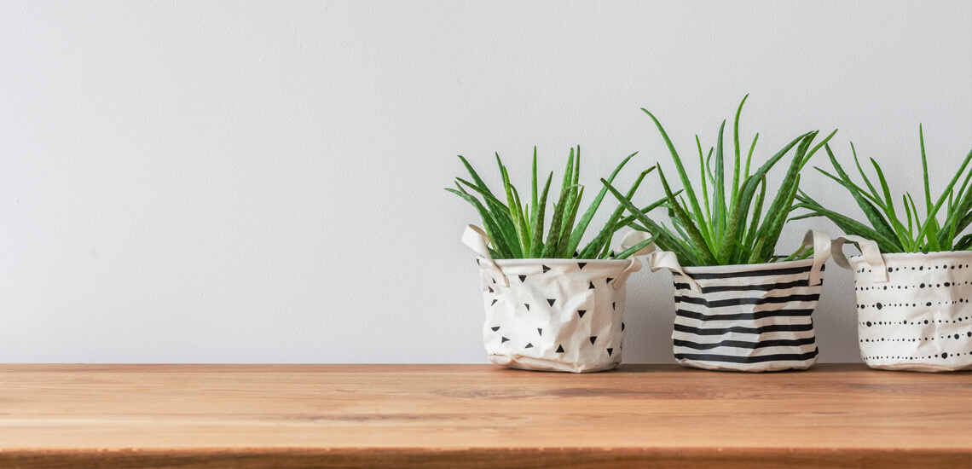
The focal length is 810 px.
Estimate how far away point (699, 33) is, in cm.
95.1
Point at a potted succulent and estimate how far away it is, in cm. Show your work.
Location: (737, 261)
Edges: (723, 121), (758, 370)
Apparent size = sqrt((758 - 723)**2 + (370 - 121)**2) = 251 px
Actual size ~ 25.1 cm
Depth = focal length * actual size / apparent size = 810 * 25.1 / 251 = 81.0 cm
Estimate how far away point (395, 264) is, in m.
0.962
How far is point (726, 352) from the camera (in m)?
0.808
